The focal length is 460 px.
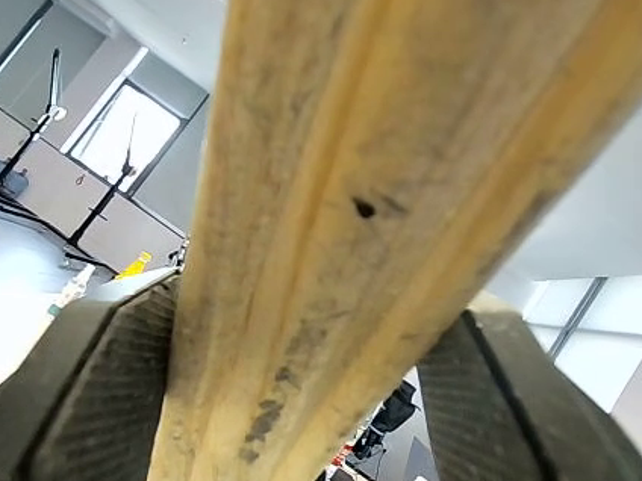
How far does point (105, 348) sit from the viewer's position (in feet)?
0.206

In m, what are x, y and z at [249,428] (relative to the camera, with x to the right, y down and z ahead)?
(-0.014, 0.037, 0.086)

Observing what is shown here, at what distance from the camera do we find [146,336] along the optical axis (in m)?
0.075

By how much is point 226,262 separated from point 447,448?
47mm

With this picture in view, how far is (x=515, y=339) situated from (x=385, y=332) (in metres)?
0.018

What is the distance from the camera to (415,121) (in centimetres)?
4.8

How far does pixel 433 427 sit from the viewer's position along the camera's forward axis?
0.079 meters

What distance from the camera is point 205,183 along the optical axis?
60 mm

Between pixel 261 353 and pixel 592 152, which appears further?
pixel 261 353

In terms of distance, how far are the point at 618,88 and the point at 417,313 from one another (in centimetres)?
3.6

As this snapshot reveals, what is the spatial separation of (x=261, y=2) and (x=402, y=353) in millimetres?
53

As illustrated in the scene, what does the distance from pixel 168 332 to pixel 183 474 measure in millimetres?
42

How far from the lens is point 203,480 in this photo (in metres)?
0.102

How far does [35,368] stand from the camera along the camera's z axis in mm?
58

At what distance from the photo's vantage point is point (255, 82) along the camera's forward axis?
4.9 cm

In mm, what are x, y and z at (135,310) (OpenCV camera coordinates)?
(-30, 11, 72)

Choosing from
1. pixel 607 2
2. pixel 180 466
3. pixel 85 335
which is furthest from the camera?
pixel 180 466

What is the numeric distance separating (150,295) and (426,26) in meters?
0.060

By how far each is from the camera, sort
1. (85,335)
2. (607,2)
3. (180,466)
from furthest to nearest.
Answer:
(180,466) → (85,335) → (607,2)

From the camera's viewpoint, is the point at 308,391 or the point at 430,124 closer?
the point at 430,124

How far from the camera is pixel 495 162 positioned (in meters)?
0.051

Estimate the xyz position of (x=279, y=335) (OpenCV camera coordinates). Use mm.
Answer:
(-6, 15, 69)
